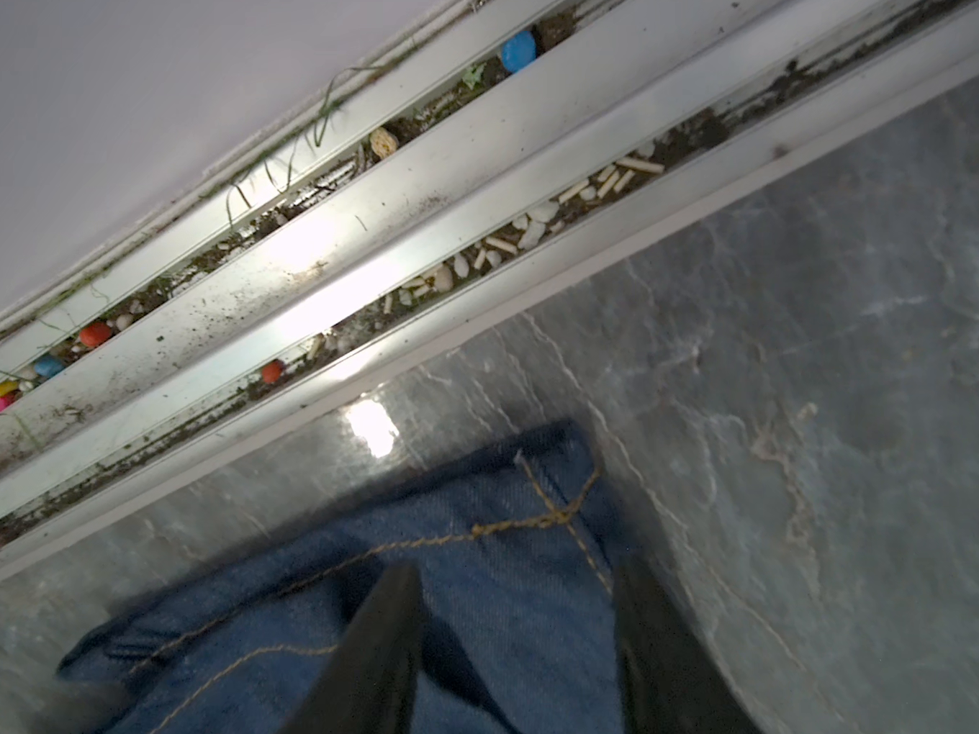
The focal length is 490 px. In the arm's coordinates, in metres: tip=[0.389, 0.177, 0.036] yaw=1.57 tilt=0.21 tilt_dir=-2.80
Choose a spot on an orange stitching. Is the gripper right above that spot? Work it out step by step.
Orange stitching: pixel (265, 650)
Where the gripper would land: (506, 509)
Error right in the picture: about -0.068 m
Error up in the picture: about -0.047 m
Picture right, in the arm's axes = (cos(yaw), sin(yaw)) = (cos(1.57), sin(1.57)) = (0.001, 1.000)
Picture up, in the arm's axes = (-sin(yaw), cos(yaw)) = (-1.000, 0.001)
Move = error right * picture right + error up * picture up = -0.068 * (0.001, 1.000) + (-0.047) * (-1.000, 0.001) = (0.047, -0.068) m
Goal = tip + move = (0.389, 0.177) + (0.047, -0.068) = (0.436, 0.109) m
Length of the move = sqrt(0.047^2 + (-0.068)^2) = 0.083 m
Lined up (within 0.02 m)? 0.083 >= 0.02, so no
